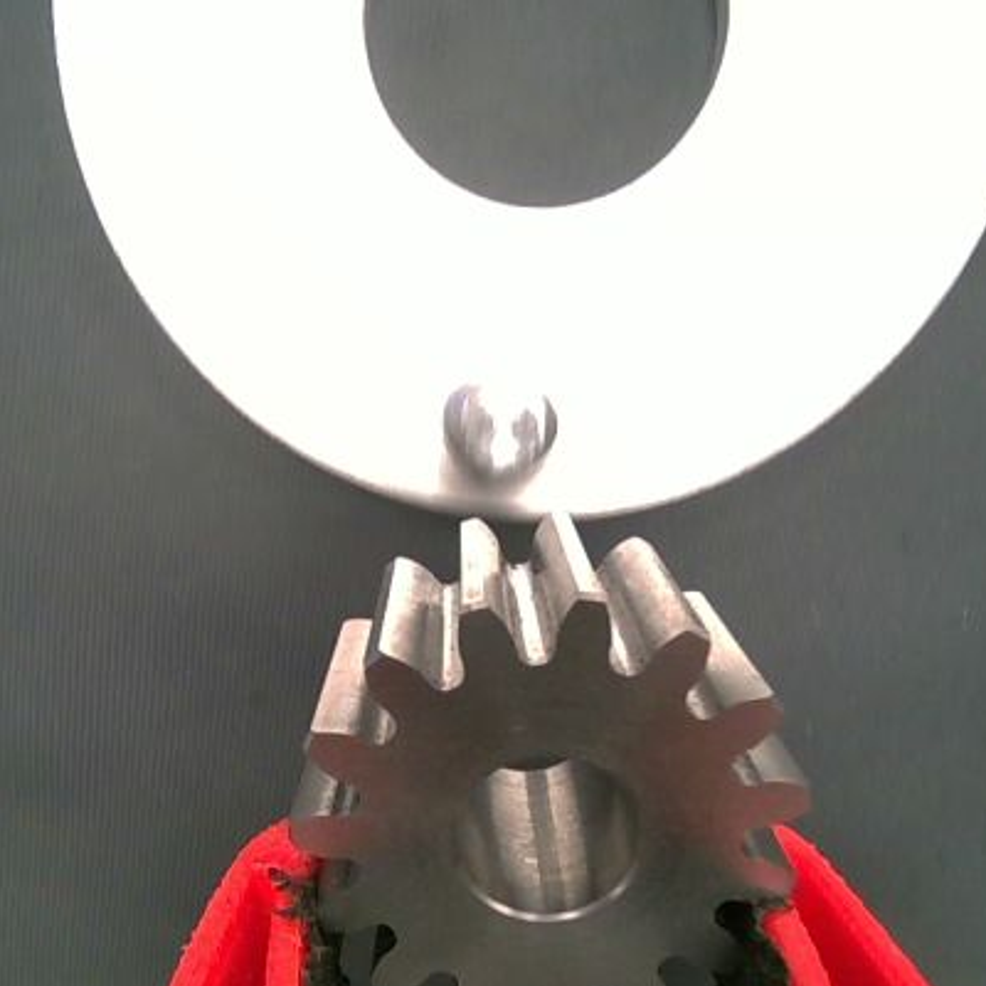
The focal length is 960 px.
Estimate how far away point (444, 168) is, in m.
0.136
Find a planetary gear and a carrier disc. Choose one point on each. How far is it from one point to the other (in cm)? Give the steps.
Planetary gear: pixel (550, 787), depth: about 9.3 cm
Carrier disc: pixel (257, 319), depth: about 13.4 cm
Gap in the image plane: about 6.9 cm
Depth gap = 13.4 - 9.3 = 4.1 cm
Straight-line distance = sqrt(gap in the image plane^2 + depth gap^2) = sqrt(6.9^2 + 4.1^2) = 8.0 cm
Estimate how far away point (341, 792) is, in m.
0.078
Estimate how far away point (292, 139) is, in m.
0.129
